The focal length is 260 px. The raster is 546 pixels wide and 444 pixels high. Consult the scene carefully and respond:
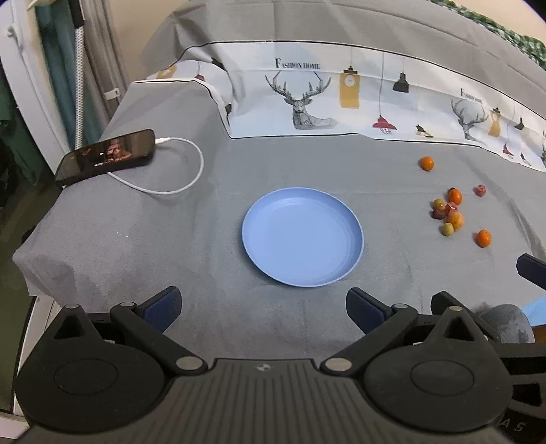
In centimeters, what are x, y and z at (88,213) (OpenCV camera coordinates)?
(-21.9, -1.8, 25.8)

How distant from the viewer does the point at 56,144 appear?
0.705m

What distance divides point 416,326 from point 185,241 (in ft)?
1.041

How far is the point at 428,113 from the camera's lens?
0.646 metres

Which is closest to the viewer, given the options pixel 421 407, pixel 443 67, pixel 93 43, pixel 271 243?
pixel 421 407

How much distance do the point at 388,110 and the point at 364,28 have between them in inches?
10.54

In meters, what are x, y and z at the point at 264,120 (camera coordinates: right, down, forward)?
(-0.002, -0.293, 0.650)

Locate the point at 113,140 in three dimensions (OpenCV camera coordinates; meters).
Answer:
(-0.235, -0.136, 0.325)

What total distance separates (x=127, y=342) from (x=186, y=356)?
3.0 centimetres

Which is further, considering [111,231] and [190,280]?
[190,280]

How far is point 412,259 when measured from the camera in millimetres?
398

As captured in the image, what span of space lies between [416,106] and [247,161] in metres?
0.582

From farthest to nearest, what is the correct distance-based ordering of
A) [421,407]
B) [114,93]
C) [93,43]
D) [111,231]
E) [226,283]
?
[114,93], [93,43], [226,283], [111,231], [421,407]

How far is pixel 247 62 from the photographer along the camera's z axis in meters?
0.583

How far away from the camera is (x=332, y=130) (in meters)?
0.630

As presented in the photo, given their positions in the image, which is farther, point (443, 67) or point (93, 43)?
point (443, 67)

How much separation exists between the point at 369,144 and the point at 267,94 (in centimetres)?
30.9

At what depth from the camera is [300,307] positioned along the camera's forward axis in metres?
0.358

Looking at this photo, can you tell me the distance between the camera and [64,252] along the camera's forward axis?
0.220 meters

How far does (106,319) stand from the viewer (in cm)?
8.3

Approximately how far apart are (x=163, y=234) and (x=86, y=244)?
104 mm

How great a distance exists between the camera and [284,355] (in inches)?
12.55
